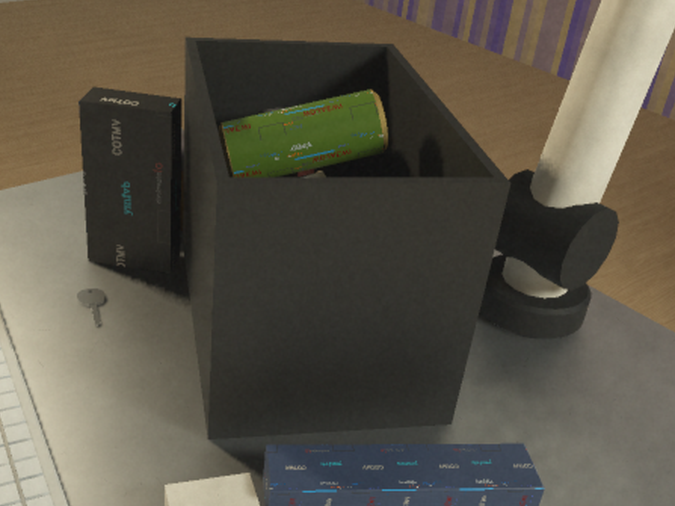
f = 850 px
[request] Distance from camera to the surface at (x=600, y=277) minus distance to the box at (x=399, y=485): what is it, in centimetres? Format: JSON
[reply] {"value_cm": 156.9}
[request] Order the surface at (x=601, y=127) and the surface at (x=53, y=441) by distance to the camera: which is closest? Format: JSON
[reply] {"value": "surface at (x=53, y=441)"}
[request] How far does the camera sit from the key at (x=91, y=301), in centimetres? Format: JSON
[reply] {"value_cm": 78.1}
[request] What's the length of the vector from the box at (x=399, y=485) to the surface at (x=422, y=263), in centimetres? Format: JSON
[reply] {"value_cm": 15.5}
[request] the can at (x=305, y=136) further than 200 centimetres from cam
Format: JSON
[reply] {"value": false}
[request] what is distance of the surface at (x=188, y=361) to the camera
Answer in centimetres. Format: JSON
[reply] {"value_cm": 72.5}
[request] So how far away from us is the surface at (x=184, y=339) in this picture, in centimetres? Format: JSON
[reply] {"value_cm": 75.2}
